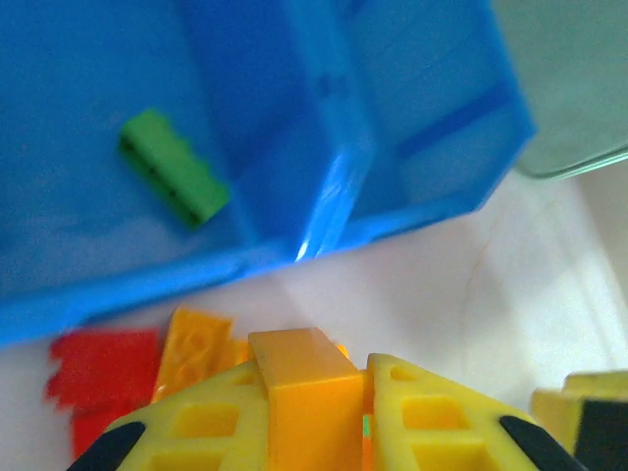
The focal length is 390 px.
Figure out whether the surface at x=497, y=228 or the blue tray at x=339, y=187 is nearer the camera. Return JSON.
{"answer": "blue tray at x=339, y=187"}
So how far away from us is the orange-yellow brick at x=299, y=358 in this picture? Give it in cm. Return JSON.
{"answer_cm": 8.7}
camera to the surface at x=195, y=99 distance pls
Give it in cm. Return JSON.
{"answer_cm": 24.6}
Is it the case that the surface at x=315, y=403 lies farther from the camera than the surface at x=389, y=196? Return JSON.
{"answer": false}
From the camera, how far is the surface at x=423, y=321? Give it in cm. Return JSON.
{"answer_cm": 30.8}
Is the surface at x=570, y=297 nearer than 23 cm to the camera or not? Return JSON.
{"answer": false}
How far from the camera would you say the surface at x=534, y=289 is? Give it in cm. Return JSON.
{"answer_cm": 39.4}
